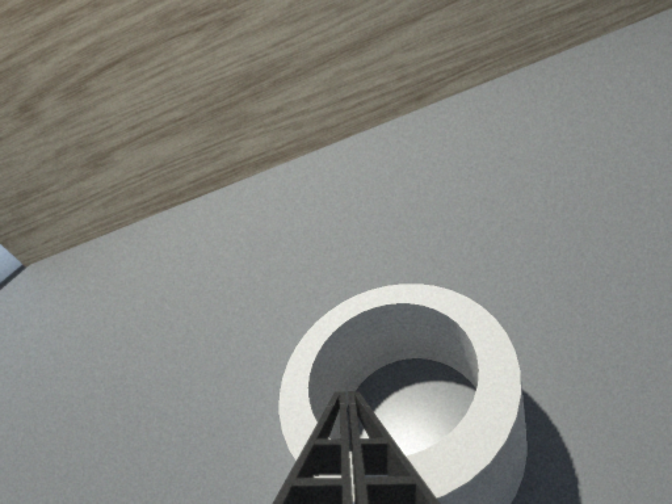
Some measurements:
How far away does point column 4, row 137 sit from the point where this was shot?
56.4 centimetres
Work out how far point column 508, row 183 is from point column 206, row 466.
32.6 centimetres
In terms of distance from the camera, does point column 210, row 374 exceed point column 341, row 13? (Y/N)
N
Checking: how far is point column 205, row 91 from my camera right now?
55.2 centimetres
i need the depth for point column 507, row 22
53.6 centimetres
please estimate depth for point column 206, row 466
19.8 centimetres
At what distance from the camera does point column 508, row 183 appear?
31.8 centimetres
